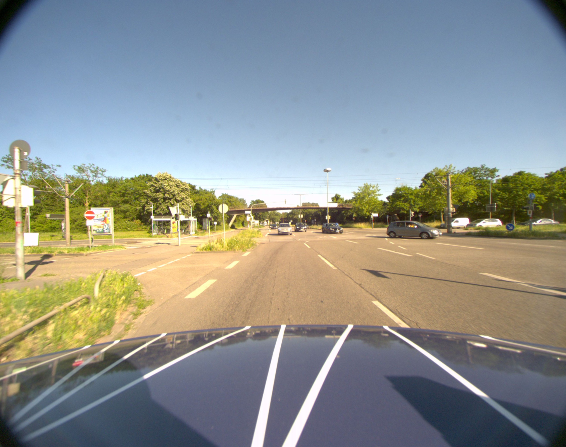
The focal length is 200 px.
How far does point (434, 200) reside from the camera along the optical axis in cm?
3710

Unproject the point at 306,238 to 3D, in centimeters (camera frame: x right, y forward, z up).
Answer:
(236, 2137, -136)

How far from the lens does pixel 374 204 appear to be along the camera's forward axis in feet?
150

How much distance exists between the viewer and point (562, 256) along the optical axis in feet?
26.8

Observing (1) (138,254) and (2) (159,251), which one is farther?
(2) (159,251)

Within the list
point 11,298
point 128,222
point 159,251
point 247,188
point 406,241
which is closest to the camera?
point 11,298

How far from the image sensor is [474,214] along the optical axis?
2122 inches

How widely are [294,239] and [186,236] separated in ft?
55.5

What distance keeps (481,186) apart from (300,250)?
62.1 metres

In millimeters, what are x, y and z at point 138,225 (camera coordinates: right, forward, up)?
(-26262, 35853, 119)

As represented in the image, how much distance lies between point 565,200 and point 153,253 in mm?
71875

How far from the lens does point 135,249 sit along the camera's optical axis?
1508cm

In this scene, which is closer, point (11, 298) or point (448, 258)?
point (11, 298)

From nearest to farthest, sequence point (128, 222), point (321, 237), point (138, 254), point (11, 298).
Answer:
point (11, 298)
point (138, 254)
point (321, 237)
point (128, 222)

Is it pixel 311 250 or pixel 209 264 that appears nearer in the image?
pixel 209 264

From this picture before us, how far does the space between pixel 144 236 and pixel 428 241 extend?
3178cm

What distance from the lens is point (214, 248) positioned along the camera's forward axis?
473 inches

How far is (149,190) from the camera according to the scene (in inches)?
1407

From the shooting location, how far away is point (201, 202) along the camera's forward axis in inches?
1680

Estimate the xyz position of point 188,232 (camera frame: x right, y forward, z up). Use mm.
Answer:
(-15778, 32897, -1204)

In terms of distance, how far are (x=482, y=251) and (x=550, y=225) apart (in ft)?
102

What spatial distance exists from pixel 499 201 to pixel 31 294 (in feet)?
205

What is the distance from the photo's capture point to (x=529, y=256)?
8.62 m
